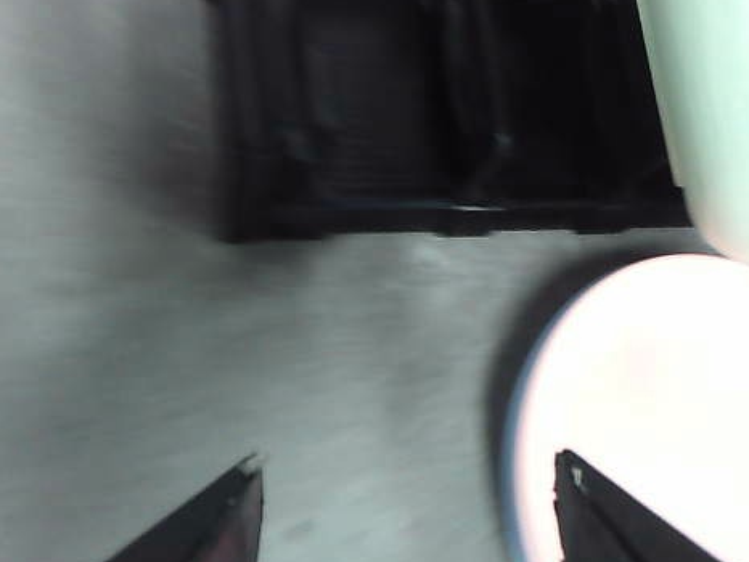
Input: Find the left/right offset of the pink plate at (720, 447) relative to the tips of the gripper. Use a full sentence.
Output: Relative to the jaws, the side-to-side position of the pink plate at (720, 447) is 0.141 meters to the right.
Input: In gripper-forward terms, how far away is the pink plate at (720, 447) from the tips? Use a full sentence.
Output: Along where the gripper points, the separation between its tips and the pink plate at (720, 447) is 0.187 meters.
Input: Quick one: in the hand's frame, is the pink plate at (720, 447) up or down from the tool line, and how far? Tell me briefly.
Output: Shift 0.110 meters down.
